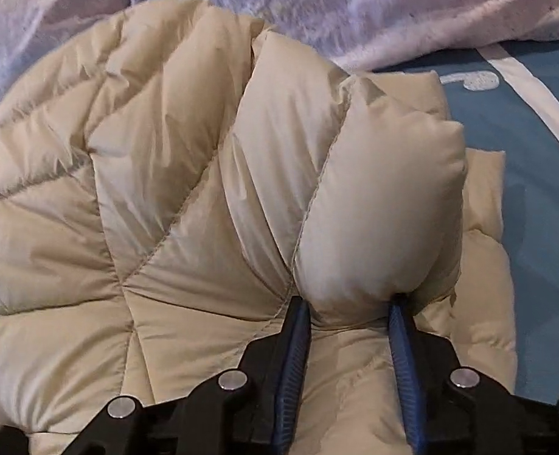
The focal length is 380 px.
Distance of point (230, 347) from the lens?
It's roughly 0.117 m from the lens.

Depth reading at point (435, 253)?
0.090 m.

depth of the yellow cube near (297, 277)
I can't find the yellow cube in this picture.

